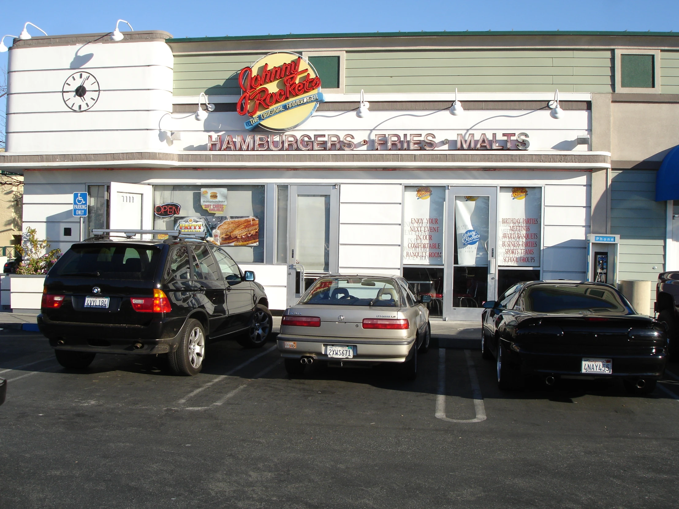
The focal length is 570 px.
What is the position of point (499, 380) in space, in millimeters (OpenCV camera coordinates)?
(1968, 1547, 7051)

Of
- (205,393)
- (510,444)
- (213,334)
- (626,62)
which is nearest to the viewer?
(510,444)

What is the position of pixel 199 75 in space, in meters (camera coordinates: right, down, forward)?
(-3.39, -4.36, 13.97)

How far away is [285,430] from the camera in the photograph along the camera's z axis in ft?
17.9

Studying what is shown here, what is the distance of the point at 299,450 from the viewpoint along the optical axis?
488 cm

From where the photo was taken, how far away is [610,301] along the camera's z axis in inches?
291

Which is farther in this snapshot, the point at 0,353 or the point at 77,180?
the point at 77,180

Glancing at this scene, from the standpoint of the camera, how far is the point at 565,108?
12.9 metres

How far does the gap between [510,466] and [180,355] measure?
4377 millimetres

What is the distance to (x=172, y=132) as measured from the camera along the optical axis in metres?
13.8

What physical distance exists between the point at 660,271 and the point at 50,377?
1218 centimetres

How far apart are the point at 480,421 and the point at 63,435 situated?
157 inches

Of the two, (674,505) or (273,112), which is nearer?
(674,505)

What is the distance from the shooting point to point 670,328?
902 centimetres

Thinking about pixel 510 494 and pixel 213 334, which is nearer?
pixel 510 494

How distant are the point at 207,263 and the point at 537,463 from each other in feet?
17.9

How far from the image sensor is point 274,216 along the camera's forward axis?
13.4 m

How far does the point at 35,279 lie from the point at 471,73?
10.8 m

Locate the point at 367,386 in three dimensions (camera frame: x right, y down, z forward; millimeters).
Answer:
(355, 1687, 7367)

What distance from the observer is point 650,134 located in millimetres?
12945

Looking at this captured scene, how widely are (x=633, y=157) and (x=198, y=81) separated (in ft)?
33.7

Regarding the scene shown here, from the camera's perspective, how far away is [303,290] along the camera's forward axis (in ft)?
44.0

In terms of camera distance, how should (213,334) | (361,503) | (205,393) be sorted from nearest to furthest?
1. (361,503)
2. (205,393)
3. (213,334)
